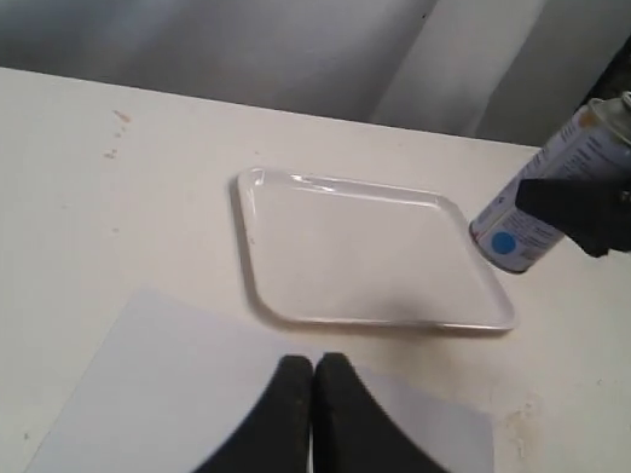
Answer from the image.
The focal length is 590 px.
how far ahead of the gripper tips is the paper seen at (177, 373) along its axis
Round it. The paper seen at (177, 373) is 26 cm ahead.
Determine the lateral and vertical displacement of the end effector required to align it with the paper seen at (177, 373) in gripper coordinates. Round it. The gripper should go 10 cm to the left and 15 cm down.
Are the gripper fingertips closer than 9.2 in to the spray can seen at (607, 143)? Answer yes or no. No
